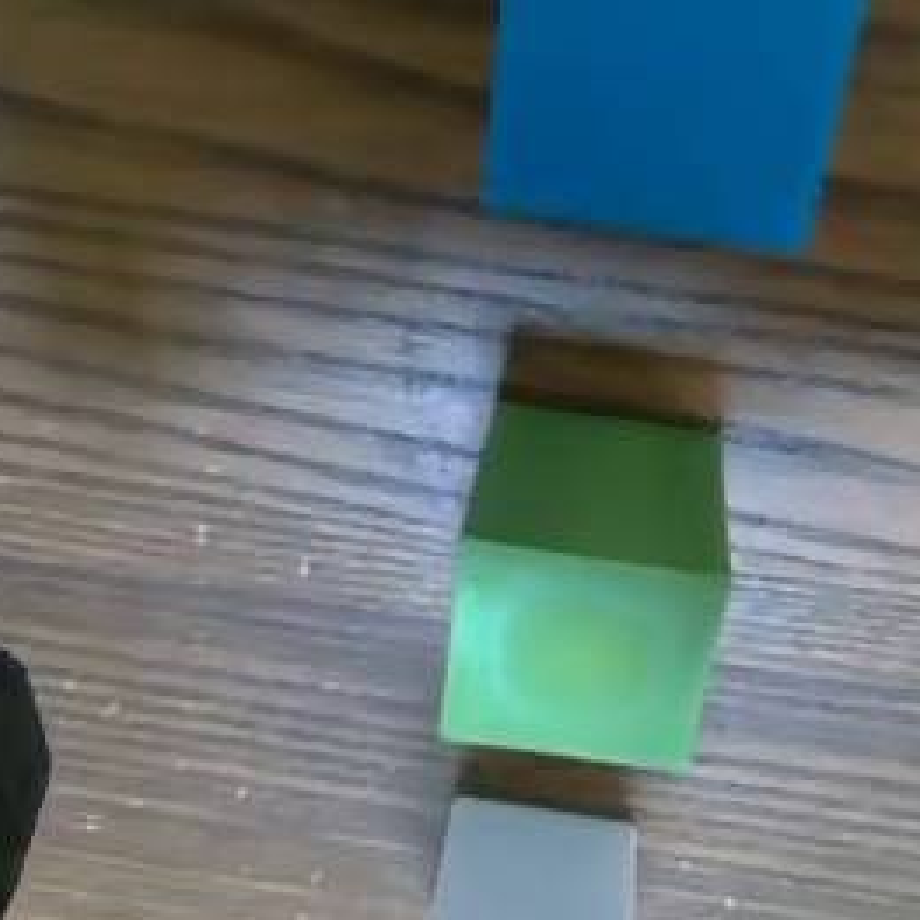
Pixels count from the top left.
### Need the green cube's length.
3.5 cm.

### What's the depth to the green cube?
10.8 cm.

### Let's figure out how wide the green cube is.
2.5 cm.

